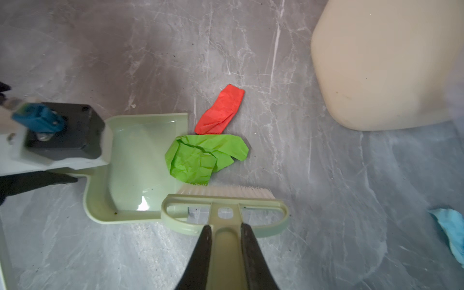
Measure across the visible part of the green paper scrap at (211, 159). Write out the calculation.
Actual size ~ 10.4 cm
Opposite edges: (165, 159), (244, 159)
Size in pixels = 244 - 165 = 79 px
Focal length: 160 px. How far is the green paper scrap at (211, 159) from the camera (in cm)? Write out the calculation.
Distance = focal length * actual size / size in pixels = 160 * 10.4 / 79 = 21.1 cm
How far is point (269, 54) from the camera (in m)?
0.270
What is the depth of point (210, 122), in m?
0.232
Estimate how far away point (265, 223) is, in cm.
20.0
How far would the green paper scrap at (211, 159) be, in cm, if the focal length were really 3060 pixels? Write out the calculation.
Distance = focal length * actual size / size in pixels = 3060 * 10.4 / 79 = 402.8 cm
